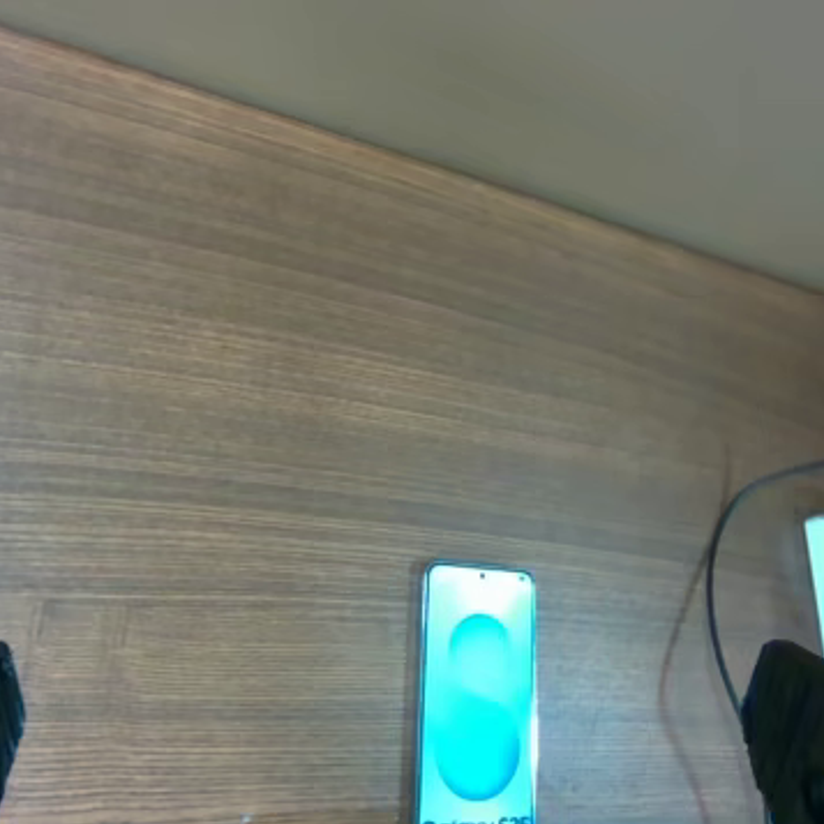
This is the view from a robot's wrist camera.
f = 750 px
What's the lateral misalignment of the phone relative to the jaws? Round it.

5 centimeters to the right.

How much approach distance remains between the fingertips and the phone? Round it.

Around 24 centimeters.

